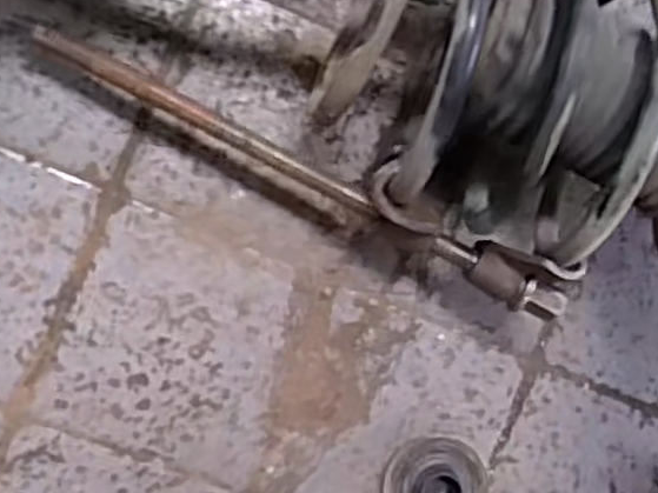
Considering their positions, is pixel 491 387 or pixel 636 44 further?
pixel 491 387

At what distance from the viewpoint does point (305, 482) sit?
0.578 m

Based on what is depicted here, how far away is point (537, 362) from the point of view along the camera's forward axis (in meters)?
0.596

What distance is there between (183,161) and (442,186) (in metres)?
0.175

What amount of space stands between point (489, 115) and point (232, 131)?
153 millimetres

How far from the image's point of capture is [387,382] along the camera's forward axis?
0.582 meters

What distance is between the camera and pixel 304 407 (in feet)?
1.895

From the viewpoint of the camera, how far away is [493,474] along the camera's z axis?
59.6 cm

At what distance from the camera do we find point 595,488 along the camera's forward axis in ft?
1.982

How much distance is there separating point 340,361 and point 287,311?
5.0cm

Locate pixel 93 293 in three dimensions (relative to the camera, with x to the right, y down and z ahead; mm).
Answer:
(-148, 30, 555)

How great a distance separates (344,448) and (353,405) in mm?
30

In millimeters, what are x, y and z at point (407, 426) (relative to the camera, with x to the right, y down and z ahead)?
(55, 123, 584)

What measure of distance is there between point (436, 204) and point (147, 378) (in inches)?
8.79

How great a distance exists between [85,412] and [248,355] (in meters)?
0.108

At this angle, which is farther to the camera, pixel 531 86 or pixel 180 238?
pixel 180 238

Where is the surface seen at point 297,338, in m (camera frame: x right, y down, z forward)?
(-0.020, 0.061, 0.575)

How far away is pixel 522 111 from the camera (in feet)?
1.443

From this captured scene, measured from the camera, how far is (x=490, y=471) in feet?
1.959

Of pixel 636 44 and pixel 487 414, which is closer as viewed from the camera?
pixel 636 44

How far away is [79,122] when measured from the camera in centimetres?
54.8
